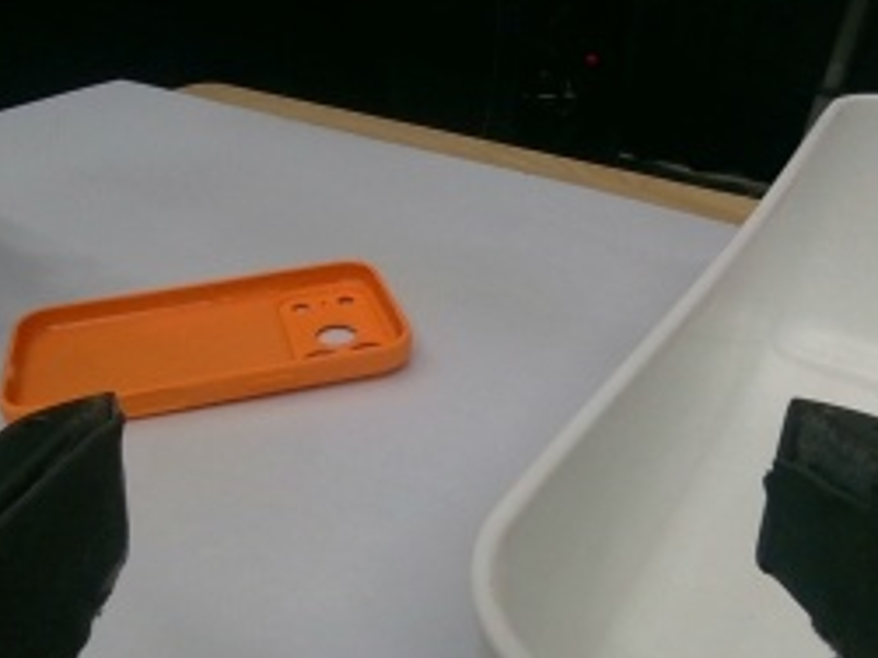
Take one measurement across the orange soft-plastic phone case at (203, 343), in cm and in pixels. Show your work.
Actual size ≈ 15.6 cm
Endpoints: (6, 375), (400, 313)
Size in the image = √((400 - 6)² + (375 - 313)²) = 399 px
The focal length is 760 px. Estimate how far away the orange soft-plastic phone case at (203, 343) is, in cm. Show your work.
Distance = focal length × actual size / size in the image = 760 × 15.6 / 399 = 29.7 cm
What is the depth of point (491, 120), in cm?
156.8
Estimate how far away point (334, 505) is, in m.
0.24
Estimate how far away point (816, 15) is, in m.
1.62
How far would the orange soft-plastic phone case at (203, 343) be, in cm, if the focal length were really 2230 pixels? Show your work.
Distance = focal length × actual size / size in the image = 2230 × 15.6 / 399 = 87.2 cm
